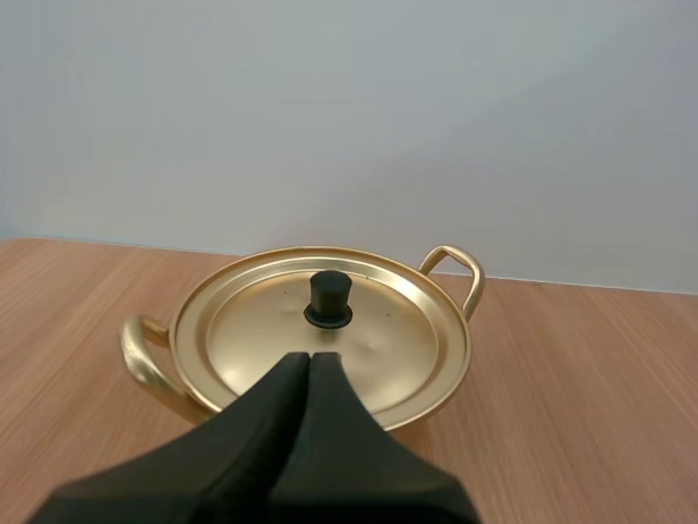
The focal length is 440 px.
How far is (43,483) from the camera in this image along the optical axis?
23.1 centimetres

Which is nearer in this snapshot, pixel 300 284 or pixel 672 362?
pixel 300 284

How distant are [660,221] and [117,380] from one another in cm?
48.2

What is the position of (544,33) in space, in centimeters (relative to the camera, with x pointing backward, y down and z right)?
(-33.3, -17.7, 15.1)

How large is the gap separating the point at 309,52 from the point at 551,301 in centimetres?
31.2

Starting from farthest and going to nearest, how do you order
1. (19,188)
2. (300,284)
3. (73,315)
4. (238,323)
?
(19,188)
(73,315)
(300,284)
(238,323)

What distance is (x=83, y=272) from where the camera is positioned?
15.73 inches

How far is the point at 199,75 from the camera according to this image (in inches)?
14.14

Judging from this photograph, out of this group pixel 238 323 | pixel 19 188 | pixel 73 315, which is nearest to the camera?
pixel 238 323

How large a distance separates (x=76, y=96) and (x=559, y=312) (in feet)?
1.520

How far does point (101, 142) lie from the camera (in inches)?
15.43

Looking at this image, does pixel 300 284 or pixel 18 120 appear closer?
pixel 300 284

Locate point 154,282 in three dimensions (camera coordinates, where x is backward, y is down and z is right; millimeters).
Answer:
(-393, 19, -172)

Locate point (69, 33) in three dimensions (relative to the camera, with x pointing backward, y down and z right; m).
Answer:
(-0.346, -0.179, -0.219)

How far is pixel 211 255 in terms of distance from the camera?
440mm

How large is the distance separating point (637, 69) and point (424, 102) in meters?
0.172

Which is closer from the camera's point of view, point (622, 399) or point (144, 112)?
point (622, 399)

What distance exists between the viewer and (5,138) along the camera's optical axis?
39.4cm

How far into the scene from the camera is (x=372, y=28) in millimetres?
337

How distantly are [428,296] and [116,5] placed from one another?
319 millimetres

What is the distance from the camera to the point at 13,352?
1.019ft

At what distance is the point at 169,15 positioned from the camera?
33.7cm

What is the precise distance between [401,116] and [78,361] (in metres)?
0.307
